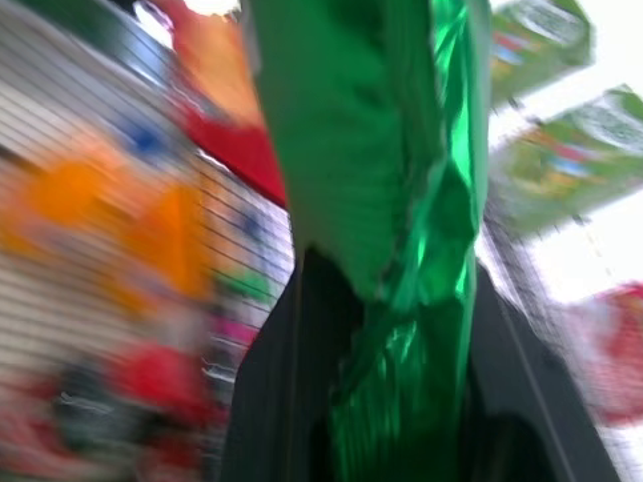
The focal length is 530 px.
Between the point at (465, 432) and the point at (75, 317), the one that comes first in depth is the point at (465, 432).
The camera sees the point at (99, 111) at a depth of 0.632 meters.
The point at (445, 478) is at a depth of 0.064 meters.
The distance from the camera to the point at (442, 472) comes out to 0.064 meters.
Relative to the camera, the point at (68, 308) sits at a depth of 0.435 meters.
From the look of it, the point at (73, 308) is 0.438 meters from the camera.
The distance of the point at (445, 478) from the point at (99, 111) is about 0.663 meters.
